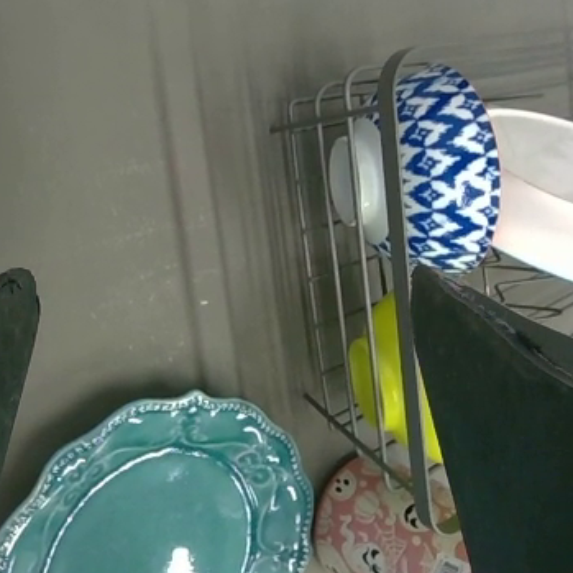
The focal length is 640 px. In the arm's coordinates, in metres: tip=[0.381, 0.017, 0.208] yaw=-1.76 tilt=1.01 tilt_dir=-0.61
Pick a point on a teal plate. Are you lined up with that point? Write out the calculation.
Teal plate: at (184, 496)
Spot straight below the gripper: (12, 247)
Gap right in the picture ≈ 0.096 m
Gap up in the picture ≈ -0.144 m
Picture right, in the arm's axes = (cos(yaw), sin(yaw)) = (cos(-1.76), sin(-1.76)) = (-0.188, -0.982)
Picture up, in the arm's axes = (-sin(yaw), cos(yaw)) = (0.982, -0.188)
Move = gap right · picture right + gap up · picture up = 0.096 · (-0.188, -0.982) + (-0.144) · (0.982, -0.188) = (-0.159, -0.067) m
Goal = tip + move = (0.381, 0.017) + (-0.159, -0.067) = (0.222, -0.050) m
Length of the move = √((-0.159)² + (-0.067)²) = 0.173 m
Lined up (within 0.02 m)? 0.173 ≥ 0.02, so no
